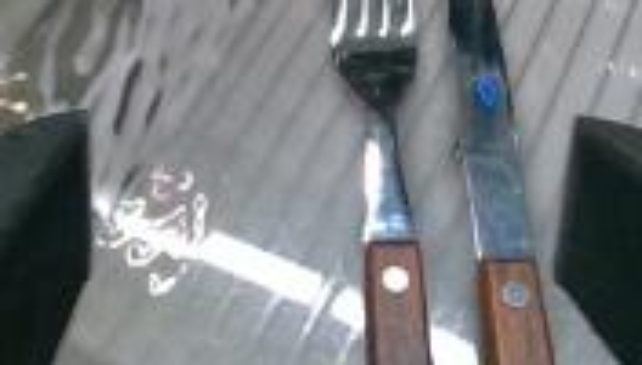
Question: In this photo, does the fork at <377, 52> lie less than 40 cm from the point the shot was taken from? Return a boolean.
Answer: True

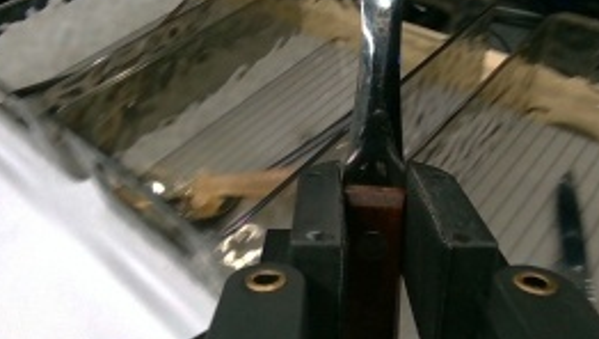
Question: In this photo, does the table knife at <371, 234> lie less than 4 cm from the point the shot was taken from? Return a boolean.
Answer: False

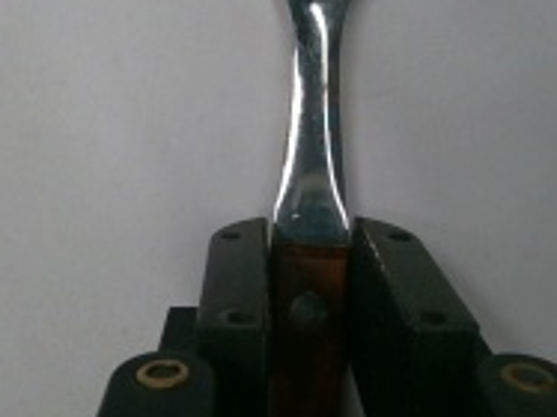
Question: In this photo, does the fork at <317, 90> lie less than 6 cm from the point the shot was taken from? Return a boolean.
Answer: False

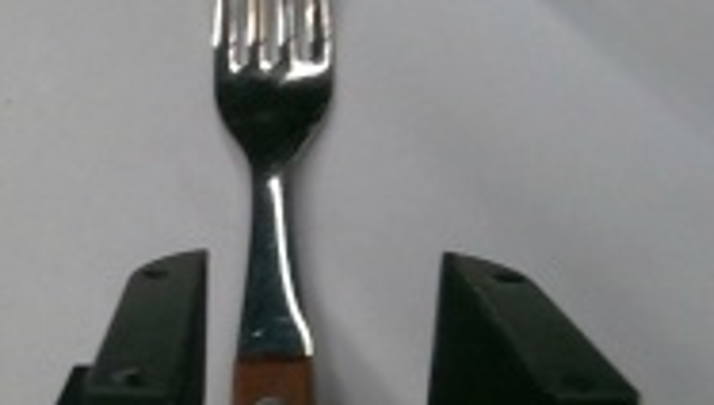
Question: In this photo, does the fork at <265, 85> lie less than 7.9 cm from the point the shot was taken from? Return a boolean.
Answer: False

